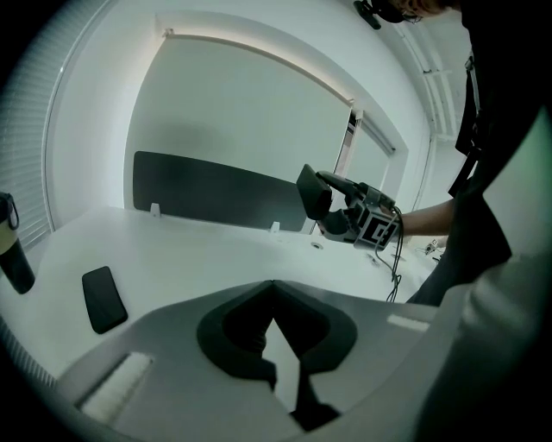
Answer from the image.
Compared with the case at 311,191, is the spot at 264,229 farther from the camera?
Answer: yes
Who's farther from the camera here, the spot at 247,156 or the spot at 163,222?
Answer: the spot at 247,156
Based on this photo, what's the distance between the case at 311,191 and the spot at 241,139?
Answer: ~558 mm
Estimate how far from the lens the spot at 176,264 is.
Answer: ~272 mm
